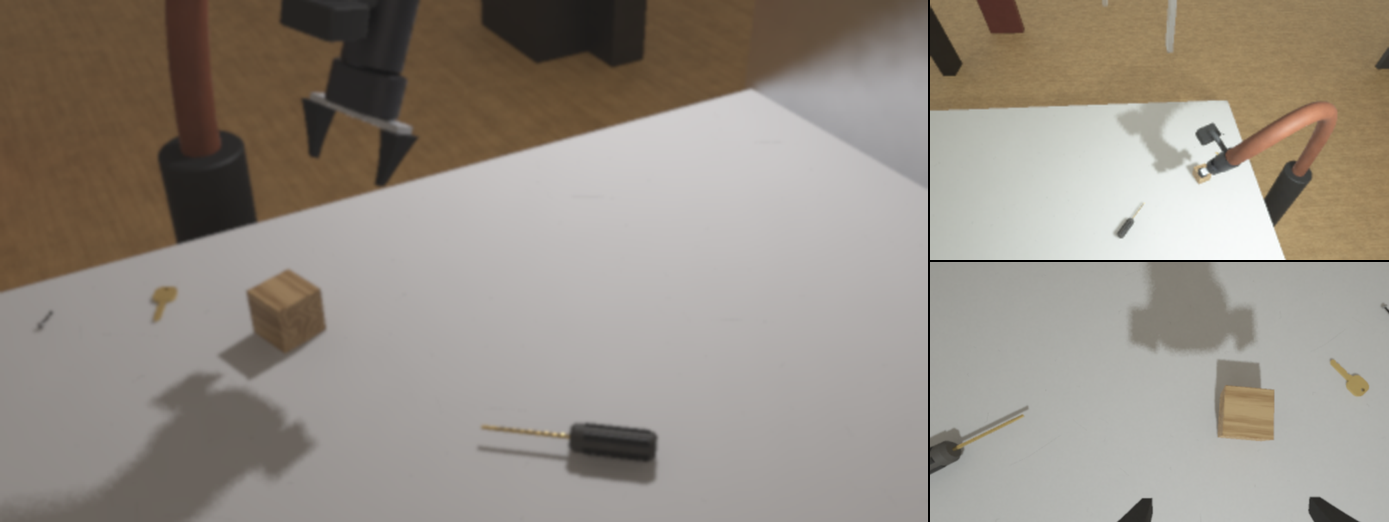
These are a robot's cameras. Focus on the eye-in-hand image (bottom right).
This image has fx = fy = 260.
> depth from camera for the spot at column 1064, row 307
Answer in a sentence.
From where the picture was taken, the spot at column 1064, row 307 is about 30.0 centimeters away.
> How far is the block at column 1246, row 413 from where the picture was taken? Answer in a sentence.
Looking through the camera, the block at column 1246, row 413 is about 20.9 centimeters away.
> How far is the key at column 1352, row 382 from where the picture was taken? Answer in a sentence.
The camera sees the key at column 1352, row 382 at a depth of 24.0 centimeters.
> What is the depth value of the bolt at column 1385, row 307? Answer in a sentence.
The bolt at column 1385, row 307 appears at a camera distance of 25.1 centimeters.
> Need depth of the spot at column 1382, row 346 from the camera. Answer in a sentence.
The z-distance from the camera to the spot at column 1382, row 346 is 24.6 centimeters.
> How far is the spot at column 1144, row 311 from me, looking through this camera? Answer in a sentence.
Relative to the camera, the spot at column 1144, row 311 sits at a depth of 28.8 centimeters.
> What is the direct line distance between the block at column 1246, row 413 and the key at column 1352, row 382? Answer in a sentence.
From the block at column 1246, row 413 to the key at column 1352, row 382 it is 13.3 centimeters.
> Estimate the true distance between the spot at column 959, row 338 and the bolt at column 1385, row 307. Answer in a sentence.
A straight line from the spot at column 959, row 338 to the bolt at column 1385, row 307 would be 46.4 centimeters long.
